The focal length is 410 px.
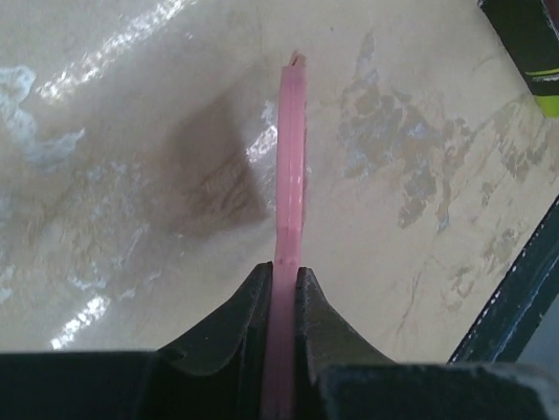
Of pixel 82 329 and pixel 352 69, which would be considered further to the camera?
pixel 352 69

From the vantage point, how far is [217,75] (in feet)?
0.877

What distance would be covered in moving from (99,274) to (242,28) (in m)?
0.180

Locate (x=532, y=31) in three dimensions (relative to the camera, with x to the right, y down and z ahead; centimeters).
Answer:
(24.0, -16.9, 36.7)

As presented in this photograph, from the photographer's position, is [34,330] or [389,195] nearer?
[34,330]

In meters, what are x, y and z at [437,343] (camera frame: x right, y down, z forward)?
(0.171, 0.144, 0.432)

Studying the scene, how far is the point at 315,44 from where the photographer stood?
29.8 centimetres

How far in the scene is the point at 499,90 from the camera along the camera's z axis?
1.352ft

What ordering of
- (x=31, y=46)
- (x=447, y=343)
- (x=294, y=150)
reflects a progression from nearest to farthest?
1. (x=294, y=150)
2. (x=31, y=46)
3. (x=447, y=343)

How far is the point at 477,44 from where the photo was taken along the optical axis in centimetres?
38.3

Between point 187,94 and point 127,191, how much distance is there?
0.071 m

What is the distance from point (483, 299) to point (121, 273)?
1.303 feet

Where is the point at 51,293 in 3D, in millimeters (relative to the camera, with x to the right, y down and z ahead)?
(-131, 48, 243)

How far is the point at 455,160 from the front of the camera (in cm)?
39.6

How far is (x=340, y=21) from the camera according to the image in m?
0.305

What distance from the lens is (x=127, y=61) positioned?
24.1 centimetres

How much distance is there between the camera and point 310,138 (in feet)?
1.019

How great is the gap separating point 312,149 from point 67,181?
16.6 cm

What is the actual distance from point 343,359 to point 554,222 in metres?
0.557

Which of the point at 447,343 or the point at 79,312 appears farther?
the point at 447,343

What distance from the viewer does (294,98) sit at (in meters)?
0.155

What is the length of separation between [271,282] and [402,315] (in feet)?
1.003

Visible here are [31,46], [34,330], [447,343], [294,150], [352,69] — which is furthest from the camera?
[447,343]
